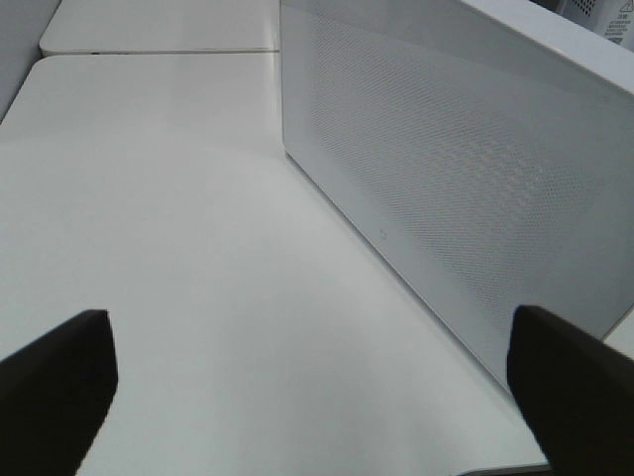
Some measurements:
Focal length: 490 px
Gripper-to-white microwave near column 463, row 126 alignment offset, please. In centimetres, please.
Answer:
Move 9.0 centimeters right and 1.9 centimeters up to align with the white microwave.
